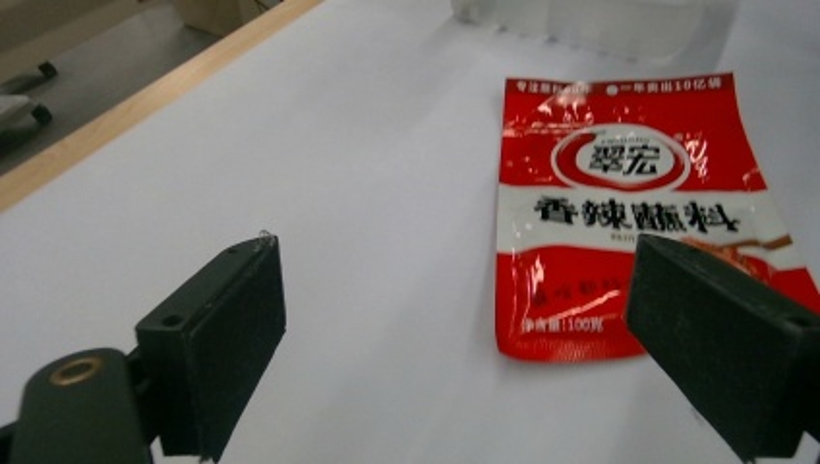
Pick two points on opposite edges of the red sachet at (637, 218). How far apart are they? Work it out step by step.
Actual size ≈ 15.9 cm
Endpoints: (495, 221), (780, 215)
Size in the image = sqrt((780 - 495)^2 + (221 - 215)^2) = 285 px
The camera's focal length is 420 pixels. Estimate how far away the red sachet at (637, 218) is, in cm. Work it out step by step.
Distance from the camera = focal length * actual size / size in the image = 420 * 15.9 / 285 = 23.4 cm
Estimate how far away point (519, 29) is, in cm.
39.1
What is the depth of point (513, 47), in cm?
38.3
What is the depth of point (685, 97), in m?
0.296
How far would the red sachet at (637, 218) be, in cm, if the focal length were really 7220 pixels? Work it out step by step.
Distance from the camera = focal length * actual size / size in the image = 7220 * 15.9 / 285 = 402.8 cm
